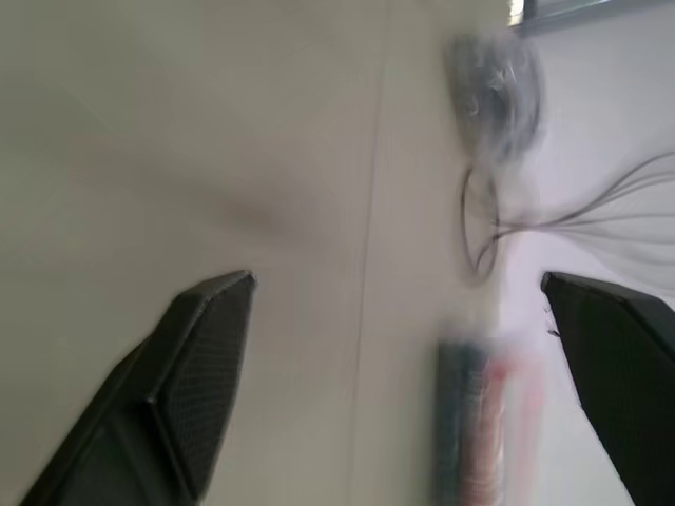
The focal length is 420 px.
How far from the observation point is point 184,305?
0.240 feet

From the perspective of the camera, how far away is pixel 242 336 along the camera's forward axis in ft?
0.305

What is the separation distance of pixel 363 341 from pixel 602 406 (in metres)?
0.216

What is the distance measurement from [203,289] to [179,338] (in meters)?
0.014

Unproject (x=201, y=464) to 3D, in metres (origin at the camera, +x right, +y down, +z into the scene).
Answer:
(-0.022, 0.036, 0.070)

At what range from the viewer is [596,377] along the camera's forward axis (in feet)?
0.259

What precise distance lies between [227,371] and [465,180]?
44.2cm

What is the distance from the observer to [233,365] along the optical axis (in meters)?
0.087

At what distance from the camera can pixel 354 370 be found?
0.279 metres

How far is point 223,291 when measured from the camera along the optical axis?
0.080 m

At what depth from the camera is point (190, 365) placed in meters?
0.065

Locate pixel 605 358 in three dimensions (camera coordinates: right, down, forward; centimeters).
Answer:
(5.0, 2.0, 7.6)

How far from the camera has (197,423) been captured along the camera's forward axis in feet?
0.225

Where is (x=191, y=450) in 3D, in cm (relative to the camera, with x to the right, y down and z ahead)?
(-2.3, 3.2, 6.6)

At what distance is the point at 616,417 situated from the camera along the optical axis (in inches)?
2.87
